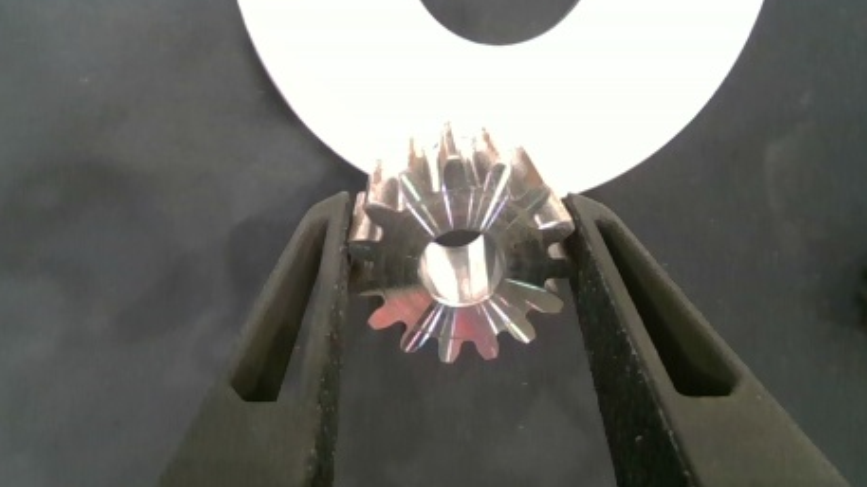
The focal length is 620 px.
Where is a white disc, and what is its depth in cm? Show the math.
Pixel: (590, 91)
Edges: (255, 45), (742, 45)
Size in the image = 742 - 255 = 487 px
Actual size ≈ 12.7 cm
Depth = focal length * actual size / size in the image = 620 * 12.7 / 487 = 16.2 cm
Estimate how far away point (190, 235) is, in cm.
18.5
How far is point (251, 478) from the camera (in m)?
0.067
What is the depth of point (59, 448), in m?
0.208
